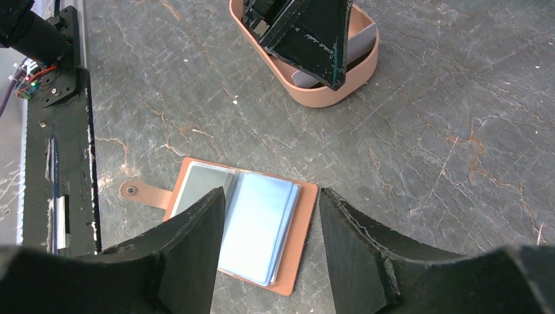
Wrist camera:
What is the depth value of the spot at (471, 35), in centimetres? About 29.0 cm
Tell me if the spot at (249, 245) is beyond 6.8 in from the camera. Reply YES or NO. YES
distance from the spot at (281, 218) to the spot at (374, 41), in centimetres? About 18.8 cm
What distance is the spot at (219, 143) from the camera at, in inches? About 13.3 in
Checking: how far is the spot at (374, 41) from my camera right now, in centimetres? About 27.9 cm
